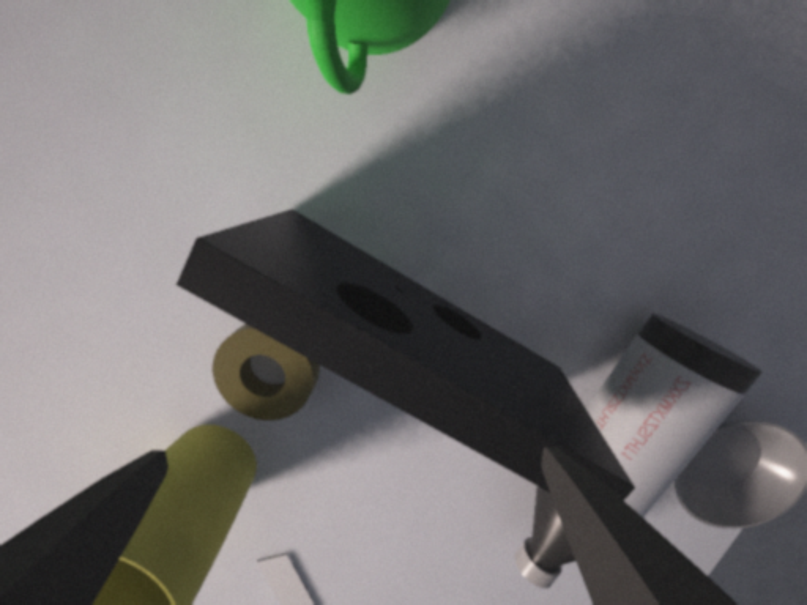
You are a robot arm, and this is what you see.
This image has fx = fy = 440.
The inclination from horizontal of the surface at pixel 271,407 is 0°.
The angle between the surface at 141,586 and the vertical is 2°.
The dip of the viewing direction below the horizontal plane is 72°.
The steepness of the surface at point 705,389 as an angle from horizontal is 10°.
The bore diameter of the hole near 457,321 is 0.035 meters.
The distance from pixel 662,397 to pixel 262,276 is 0.221 meters.
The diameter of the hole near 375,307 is 0.041 meters.
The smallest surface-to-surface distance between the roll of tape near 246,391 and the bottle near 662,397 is 0.169 meters.
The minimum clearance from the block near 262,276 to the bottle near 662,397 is 0.019 meters.
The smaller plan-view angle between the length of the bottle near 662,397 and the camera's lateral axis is 65°.
